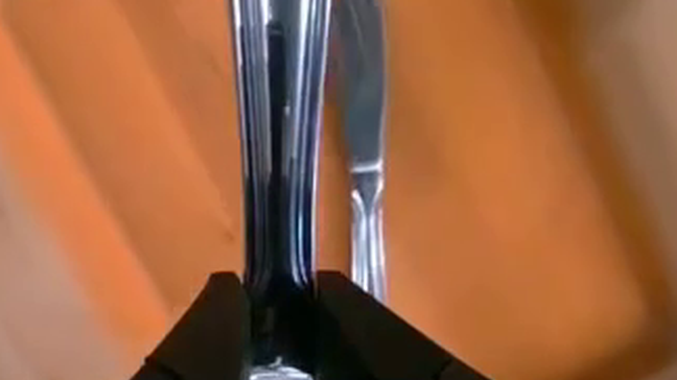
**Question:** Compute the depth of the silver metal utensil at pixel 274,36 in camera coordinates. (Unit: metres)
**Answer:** 0.098m

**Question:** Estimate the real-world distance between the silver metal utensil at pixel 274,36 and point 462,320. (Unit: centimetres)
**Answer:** 19.7cm

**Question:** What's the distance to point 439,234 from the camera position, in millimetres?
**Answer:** 265mm

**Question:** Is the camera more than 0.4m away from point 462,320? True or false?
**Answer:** false

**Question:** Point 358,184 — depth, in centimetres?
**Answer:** 25.1cm

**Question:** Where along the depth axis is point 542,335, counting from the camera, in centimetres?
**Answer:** 28.2cm

